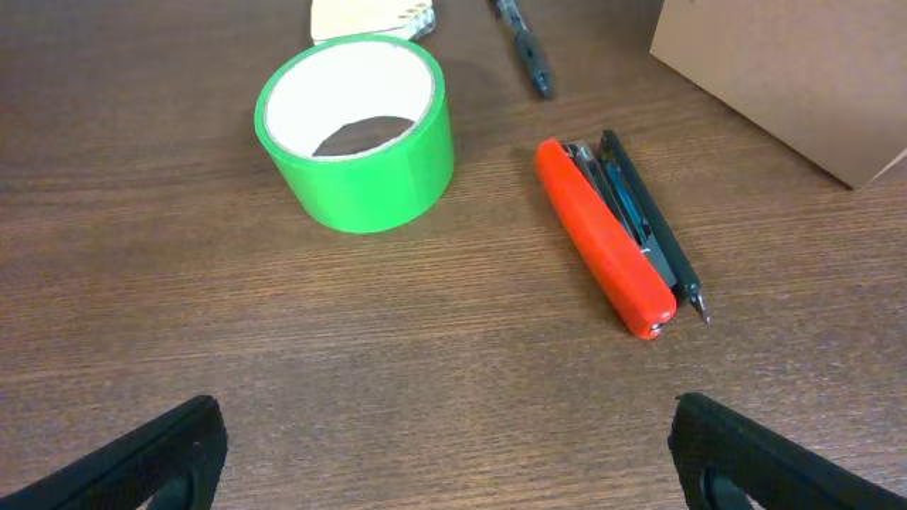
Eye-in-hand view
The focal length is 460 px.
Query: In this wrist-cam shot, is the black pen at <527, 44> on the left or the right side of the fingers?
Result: right
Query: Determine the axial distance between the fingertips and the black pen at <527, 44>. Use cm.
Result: ~24.0 cm
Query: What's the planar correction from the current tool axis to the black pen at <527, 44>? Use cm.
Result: 4.5 cm right, 6.5 cm up
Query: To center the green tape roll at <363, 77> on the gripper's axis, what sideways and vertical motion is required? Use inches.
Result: 1.9 in left, 2.0 in up
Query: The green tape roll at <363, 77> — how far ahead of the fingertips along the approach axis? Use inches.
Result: ~7.6 in
